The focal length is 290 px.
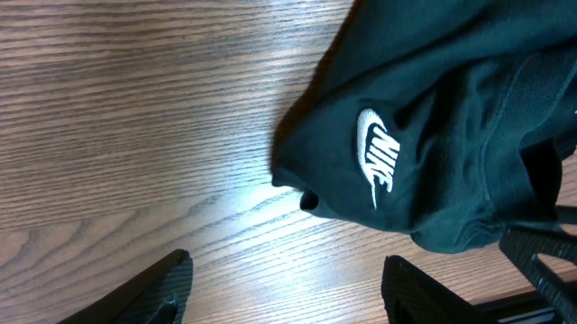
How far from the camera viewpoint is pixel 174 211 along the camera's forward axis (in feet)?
0.62

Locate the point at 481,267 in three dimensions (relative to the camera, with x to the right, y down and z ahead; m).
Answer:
(0.187, 0.102, 0.281)

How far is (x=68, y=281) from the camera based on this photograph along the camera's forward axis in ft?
0.67

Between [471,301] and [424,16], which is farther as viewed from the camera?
[471,301]

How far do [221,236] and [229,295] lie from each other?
65mm

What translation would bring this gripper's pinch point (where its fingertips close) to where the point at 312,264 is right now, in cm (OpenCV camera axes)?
(2.0, 4.8, 14.2)

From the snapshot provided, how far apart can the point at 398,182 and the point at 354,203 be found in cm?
3.0

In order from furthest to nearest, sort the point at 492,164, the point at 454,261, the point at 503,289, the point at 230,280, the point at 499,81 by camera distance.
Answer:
the point at 503,289 > the point at 454,261 > the point at 230,280 > the point at 492,164 > the point at 499,81

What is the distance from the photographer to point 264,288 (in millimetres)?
241

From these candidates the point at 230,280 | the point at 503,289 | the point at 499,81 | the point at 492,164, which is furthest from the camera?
the point at 503,289

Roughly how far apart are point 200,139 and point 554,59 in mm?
202

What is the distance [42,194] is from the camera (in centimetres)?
16.9

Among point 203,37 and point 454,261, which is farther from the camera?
point 454,261

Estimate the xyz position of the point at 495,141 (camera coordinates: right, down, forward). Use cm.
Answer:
(12.6, -1.3, 17.8)

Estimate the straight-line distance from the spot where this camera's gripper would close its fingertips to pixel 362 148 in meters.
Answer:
0.10

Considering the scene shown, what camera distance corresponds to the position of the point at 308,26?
0.15 meters

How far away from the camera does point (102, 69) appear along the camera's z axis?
0.14m

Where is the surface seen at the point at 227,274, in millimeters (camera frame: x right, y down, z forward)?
(-48, 86, 226)

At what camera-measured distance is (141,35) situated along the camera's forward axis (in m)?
0.14

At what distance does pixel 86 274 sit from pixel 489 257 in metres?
0.34

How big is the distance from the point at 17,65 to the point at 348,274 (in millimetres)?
254

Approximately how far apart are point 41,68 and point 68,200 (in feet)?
0.25

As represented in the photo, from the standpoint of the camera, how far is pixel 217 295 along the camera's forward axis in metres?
0.24

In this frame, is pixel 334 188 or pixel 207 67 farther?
pixel 334 188

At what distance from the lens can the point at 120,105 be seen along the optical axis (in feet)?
0.50

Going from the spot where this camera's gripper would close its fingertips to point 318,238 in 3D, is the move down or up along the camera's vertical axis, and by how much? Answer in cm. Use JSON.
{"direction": "down", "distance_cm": 2.4}

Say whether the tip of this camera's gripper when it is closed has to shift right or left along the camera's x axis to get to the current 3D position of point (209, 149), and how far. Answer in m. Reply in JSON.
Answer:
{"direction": "left", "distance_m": 0.046}
